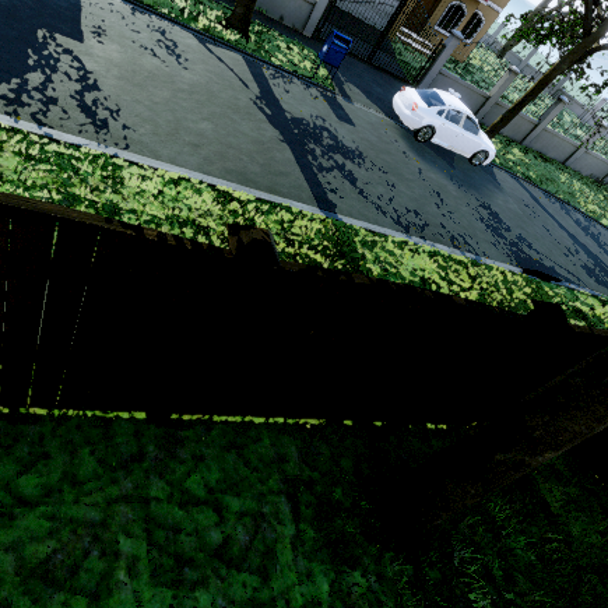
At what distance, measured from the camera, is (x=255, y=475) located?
187 inches

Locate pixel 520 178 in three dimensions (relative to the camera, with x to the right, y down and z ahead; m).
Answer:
(9.04, -5.28, 19.62)

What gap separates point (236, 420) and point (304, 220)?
16.5ft

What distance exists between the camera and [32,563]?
3299mm

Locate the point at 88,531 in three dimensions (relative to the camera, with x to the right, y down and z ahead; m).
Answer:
(-1.83, 1.93, 3.63)

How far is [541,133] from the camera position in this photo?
78.5ft

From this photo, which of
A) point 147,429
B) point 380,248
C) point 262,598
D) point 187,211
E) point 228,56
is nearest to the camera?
point 262,598

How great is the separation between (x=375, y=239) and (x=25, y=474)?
25.1 ft

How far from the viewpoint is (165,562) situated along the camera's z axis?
3773 millimetres

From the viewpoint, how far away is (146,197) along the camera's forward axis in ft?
22.8

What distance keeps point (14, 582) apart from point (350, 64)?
18.7 m

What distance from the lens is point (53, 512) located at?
3593mm

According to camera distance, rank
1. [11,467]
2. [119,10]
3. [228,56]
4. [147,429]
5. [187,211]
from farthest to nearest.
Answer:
[228,56] → [119,10] → [187,211] → [147,429] → [11,467]

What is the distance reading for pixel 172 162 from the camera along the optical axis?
26.3ft

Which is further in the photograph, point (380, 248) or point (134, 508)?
point (380, 248)

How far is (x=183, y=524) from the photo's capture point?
13.3 ft

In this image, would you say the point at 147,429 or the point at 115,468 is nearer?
the point at 115,468

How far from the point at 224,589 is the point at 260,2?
1800 cm

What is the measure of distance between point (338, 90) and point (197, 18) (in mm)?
4948

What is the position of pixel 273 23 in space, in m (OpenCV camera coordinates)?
(-1.15, -10.04, 16.16)

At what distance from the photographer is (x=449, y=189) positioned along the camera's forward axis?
14.3m

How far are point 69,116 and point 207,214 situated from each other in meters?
2.89
